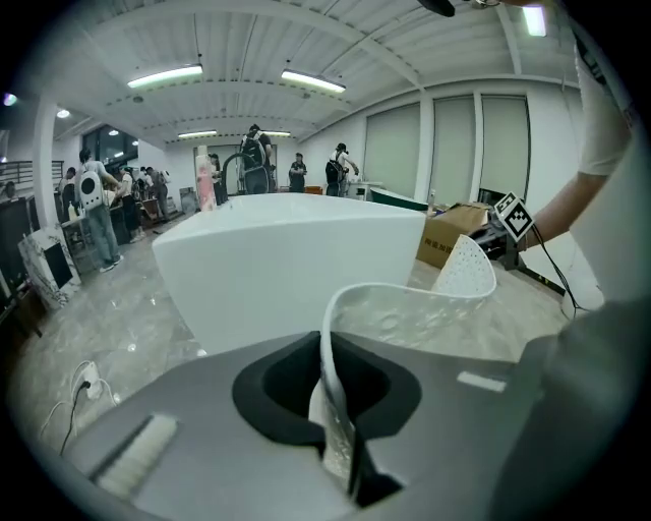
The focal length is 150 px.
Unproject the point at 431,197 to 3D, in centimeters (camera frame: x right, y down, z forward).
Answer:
(113.2, -60.0, 129.8)

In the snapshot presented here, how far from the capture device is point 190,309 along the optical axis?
0.755 ft

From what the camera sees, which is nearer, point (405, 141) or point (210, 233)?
point (210, 233)

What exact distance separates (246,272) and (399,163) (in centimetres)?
382.2

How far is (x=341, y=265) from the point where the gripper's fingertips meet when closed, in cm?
25.1

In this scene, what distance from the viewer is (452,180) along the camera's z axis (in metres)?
2.071

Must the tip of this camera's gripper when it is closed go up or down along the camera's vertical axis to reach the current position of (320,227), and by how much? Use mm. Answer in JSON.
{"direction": "up", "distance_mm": 110}

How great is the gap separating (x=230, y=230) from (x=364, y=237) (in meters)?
0.282

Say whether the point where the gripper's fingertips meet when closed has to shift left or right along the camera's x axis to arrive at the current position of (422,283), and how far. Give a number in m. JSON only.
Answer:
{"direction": "right", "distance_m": 0.811}

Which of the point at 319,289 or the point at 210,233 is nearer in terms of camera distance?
the point at 210,233

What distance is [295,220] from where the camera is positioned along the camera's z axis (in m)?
0.268

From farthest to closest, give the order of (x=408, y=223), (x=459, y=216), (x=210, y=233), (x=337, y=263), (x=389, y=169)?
(x=389, y=169), (x=459, y=216), (x=408, y=223), (x=337, y=263), (x=210, y=233)

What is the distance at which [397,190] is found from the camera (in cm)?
308.8

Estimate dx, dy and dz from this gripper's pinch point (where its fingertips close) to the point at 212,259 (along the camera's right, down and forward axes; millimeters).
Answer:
(-186, -48, 112)

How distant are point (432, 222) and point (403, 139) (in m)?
2.663

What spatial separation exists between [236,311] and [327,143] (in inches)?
223.87

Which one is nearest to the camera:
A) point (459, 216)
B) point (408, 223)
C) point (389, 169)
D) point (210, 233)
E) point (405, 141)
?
point (210, 233)

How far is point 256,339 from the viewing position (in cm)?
32.9

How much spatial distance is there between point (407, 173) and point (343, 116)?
2553 mm

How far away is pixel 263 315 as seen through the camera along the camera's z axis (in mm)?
313

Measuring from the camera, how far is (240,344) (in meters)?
0.315

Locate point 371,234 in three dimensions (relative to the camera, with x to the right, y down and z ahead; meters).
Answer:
(0.126, -0.055, 0.362)

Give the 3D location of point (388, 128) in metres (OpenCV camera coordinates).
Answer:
(1.571, -2.973, 2.760)

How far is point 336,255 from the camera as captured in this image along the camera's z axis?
337 mm

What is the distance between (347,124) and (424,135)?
2.443 metres

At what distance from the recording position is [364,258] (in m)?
0.385
